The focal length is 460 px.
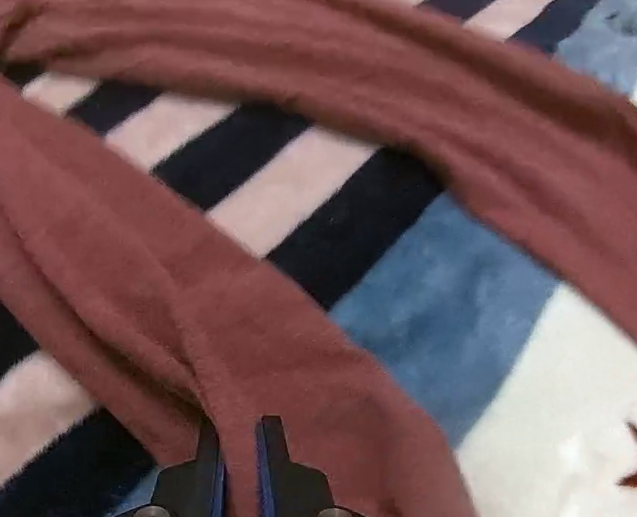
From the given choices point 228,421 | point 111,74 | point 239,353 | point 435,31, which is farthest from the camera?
point 435,31

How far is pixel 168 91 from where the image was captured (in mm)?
205

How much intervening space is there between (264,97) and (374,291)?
103mm

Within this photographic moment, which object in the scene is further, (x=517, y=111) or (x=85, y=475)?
(x=517, y=111)

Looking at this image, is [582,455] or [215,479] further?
[582,455]

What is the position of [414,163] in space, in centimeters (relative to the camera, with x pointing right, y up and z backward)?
(4.3, 4.3, -20.1)

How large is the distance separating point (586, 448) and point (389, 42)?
0.217 metres

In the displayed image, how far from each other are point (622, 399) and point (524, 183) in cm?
10.5

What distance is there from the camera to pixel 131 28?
0.210 m

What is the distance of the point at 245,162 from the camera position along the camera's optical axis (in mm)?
188

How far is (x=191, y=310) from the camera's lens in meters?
0.141

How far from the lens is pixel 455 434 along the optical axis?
14.6cm

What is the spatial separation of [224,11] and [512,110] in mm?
163

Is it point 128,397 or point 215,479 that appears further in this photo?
point 128,397

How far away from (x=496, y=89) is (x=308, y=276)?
0.516 feet

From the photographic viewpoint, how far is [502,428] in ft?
0.486

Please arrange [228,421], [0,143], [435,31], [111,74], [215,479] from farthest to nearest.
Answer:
[435,31] → [111,74] → [0,143] → [228,421] → [215,479]

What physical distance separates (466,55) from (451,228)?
119 millimetres

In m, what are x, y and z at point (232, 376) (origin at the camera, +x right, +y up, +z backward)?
(-0.025, -0.034, -0.131)

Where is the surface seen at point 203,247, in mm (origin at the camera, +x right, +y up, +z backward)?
(-40, 4, -158)

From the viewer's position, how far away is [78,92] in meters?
0.200

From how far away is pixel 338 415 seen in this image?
132 mm

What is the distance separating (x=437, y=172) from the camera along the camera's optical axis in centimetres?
20.1
